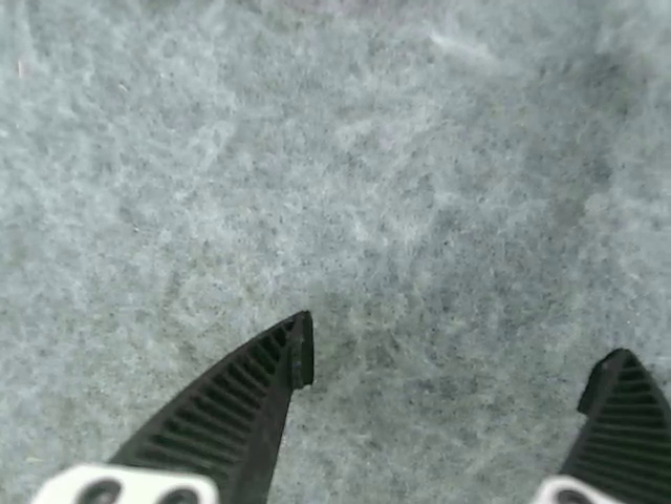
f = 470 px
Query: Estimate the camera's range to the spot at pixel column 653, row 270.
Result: 5.4 in
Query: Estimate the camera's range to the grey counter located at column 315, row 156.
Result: 5.0 in
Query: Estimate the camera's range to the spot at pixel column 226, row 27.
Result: 4.8 in
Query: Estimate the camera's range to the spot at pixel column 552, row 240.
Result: 5.3 in
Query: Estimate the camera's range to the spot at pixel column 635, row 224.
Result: 5.3 in
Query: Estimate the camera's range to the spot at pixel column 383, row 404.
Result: 5.3 in
